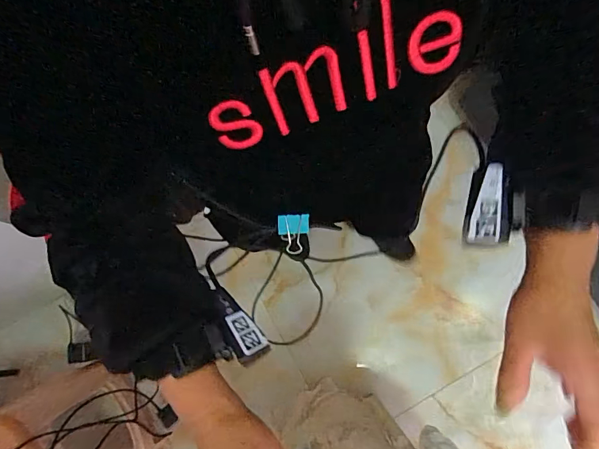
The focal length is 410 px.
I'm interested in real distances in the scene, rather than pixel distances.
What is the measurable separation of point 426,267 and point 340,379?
1.397 feet

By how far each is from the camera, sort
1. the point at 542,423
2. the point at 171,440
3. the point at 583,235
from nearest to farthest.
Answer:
the point at 583,235 < the point at 542,423 < the point at 171,440

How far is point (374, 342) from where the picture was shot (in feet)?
4.000

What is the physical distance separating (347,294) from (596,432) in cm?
99.6

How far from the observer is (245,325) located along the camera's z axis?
1.145 feet

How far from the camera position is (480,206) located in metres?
0.331

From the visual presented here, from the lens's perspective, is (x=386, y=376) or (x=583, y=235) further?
(x=386, y=376)

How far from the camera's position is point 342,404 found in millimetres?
1159

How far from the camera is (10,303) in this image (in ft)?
4.386

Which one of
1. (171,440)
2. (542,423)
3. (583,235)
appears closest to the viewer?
(583,235)

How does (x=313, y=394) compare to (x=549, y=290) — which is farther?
(x=313, y=394)

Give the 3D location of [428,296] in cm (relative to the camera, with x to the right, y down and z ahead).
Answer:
(39.4, 22.0, 125.1)

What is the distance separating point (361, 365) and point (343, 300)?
0.198 meters

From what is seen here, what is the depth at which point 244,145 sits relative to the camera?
0.249 meters

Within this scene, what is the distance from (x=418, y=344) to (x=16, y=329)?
131.1cm

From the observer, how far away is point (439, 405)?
3.881ft

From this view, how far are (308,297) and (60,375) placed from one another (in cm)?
71.7

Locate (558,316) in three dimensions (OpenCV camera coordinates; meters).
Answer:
(0.188, 0.067, 0.299)

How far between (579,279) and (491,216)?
7.4cm

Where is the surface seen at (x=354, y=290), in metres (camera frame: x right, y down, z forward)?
(0.172, 0.205, 1.277)

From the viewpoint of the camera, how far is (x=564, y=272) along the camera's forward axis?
304mm

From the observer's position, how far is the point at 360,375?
1185 millimetres
